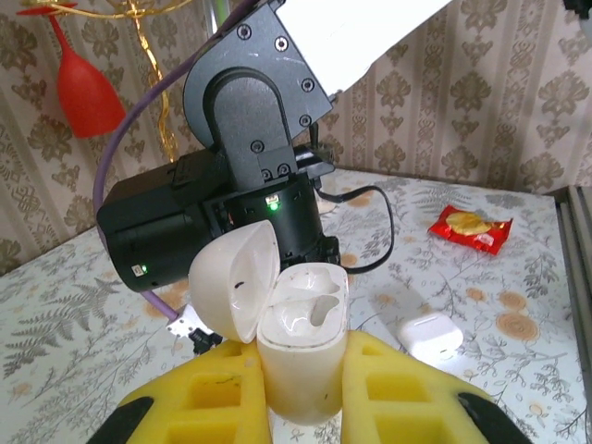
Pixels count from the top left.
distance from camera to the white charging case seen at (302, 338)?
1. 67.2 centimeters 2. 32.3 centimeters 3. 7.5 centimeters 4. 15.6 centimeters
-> 3
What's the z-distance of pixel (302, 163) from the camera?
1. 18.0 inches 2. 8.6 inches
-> 2
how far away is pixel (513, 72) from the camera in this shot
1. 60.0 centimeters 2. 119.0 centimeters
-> 1
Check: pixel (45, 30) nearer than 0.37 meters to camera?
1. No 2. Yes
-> 1
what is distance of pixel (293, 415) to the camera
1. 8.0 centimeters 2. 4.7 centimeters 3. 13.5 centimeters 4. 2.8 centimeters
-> 1
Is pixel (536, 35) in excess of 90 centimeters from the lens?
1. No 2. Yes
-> 1
